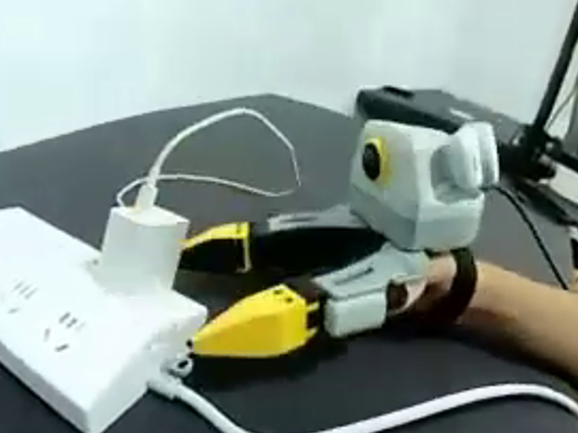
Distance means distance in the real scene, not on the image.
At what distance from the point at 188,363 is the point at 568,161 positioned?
1.006 metres

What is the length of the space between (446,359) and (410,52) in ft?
5.428

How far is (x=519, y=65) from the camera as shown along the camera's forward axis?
2.214 meters

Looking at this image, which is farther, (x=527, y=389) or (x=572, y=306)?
(x=572, y=306)

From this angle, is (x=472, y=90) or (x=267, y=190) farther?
(x=472, y=90)

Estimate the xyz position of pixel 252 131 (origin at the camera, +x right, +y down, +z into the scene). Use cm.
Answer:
(-5.8, -13.8, 71.5)

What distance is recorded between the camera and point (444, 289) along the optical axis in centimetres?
27.6

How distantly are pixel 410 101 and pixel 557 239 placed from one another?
1.035 m

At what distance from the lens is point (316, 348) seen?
283 millimetres

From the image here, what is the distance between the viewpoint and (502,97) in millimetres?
2325

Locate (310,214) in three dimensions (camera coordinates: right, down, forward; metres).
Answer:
(0.015, -0.002, 0.312)

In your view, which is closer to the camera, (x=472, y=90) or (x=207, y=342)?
(x=207, y=342)

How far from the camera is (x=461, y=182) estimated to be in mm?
242

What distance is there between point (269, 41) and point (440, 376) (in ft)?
2.759

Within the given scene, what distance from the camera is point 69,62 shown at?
1.810 ft

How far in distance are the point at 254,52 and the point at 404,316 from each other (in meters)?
0.749

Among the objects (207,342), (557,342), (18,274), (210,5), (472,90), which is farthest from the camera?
(472,90)

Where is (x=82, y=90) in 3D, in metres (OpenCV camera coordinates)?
(-0.295, -0.195, 0.592)

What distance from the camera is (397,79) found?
1728 millimetres

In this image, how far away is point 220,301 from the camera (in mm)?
309

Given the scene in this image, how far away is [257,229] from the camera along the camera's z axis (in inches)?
11.78

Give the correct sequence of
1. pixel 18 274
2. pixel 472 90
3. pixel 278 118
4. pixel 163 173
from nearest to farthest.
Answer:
pixel 18 274 → pixel 163 173 → pixel 278 118 → pixel 472 90

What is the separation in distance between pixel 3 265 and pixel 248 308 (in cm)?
16.5
